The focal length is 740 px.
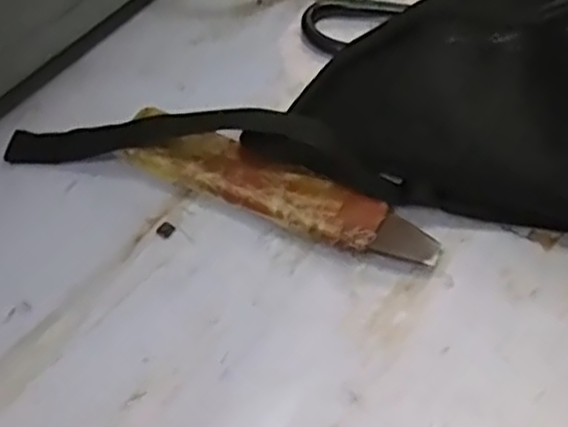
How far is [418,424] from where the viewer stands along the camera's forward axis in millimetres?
321

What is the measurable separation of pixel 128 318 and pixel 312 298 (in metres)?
0.089

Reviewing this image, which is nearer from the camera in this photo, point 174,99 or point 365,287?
point 365,287

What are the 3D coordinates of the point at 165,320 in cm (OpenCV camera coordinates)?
(-5.7, 5.1, 35.4)

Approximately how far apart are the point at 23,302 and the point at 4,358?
0.031m

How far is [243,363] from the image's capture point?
34.1cm

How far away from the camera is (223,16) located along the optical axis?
49.5 cm

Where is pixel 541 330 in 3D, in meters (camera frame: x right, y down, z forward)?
(0.119, 0.054, 0.346)

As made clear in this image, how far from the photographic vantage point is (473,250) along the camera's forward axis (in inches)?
14.75

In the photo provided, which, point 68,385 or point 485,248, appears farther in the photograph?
point 485,248

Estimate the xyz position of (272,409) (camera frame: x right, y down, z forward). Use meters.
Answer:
(-0.005, 0.086, 0.329)

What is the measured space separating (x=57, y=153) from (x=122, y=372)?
5.76 inches

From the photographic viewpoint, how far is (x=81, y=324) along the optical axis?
35.5 cm

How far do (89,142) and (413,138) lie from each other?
0.184 m

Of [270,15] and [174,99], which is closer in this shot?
[174,99]

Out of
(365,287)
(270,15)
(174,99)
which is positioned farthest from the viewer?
(270,15)

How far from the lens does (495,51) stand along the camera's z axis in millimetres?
370

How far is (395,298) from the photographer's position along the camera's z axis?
359mm

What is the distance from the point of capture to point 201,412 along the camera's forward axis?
32.8cm

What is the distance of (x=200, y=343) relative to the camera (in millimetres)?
347

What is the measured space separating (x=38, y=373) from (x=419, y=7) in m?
0.260

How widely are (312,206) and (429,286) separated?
69 millimetres

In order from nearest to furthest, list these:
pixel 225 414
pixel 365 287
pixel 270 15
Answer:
pixel 225 414 < pixel 365 287 < pixel 270 15
